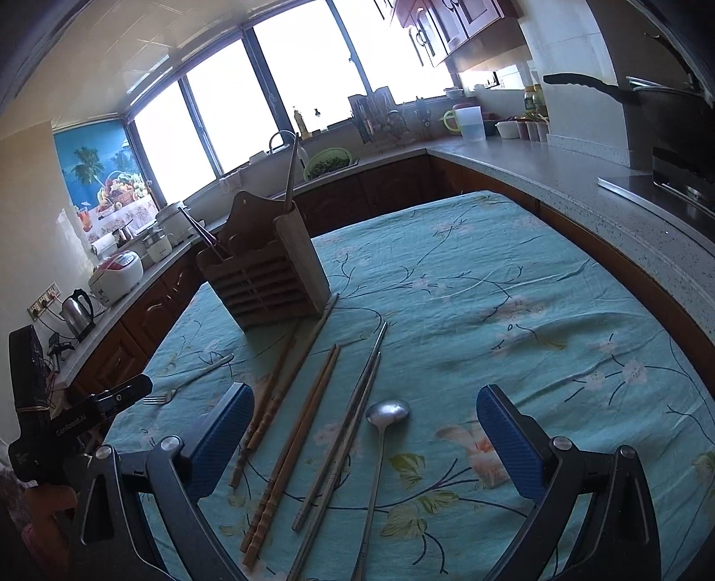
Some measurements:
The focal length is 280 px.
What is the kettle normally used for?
It is used to boil water.
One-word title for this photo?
Kitchen
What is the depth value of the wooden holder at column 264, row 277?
0.332 meters.
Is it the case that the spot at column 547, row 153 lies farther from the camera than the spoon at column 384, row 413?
Yes.
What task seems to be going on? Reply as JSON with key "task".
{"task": "sorting utensils into a holder"}
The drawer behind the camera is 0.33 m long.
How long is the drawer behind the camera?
0.33 m
